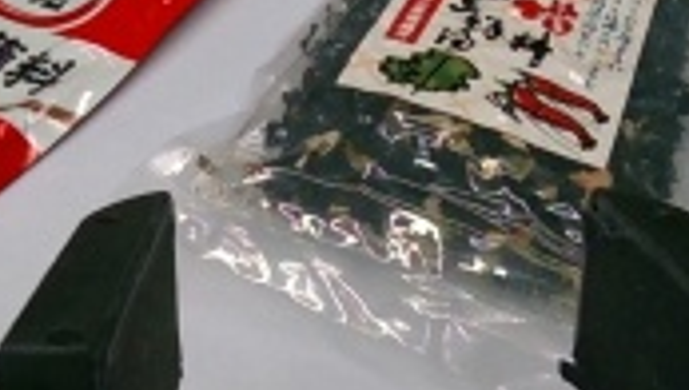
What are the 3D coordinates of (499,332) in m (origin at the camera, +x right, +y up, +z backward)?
(0.048, -0.043, -0.273)

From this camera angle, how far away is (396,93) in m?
0.31

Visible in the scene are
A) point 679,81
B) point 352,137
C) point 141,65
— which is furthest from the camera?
point 141,65

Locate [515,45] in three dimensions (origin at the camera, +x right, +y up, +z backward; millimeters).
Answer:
(66, 58, -338)

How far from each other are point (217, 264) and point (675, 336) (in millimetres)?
236

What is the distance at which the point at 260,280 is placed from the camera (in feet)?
0.98

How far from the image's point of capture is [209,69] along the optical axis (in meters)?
0.37

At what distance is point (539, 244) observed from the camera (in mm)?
282

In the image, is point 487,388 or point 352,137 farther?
point 352,137

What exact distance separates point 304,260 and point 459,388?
0.07m

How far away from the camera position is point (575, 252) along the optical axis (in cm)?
28.1

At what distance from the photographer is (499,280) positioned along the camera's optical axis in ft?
0.91

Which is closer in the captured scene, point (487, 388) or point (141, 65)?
point (487, 388)

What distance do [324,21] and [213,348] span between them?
150mm

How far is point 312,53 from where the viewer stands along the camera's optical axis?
0.34 meters

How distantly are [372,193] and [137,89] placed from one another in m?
0.13

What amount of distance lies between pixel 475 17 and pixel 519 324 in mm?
136

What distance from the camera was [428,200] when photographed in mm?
291

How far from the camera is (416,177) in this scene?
0.29m

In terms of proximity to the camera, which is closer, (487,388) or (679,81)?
(487,388)

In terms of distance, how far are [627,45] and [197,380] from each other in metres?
0.21

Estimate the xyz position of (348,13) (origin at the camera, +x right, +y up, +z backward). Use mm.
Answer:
(1, 74, -356)

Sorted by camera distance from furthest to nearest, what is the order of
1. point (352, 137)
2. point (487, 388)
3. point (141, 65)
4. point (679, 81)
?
point (141, 65) → point (679, 81) → point (352, 137) → point (487, 388)
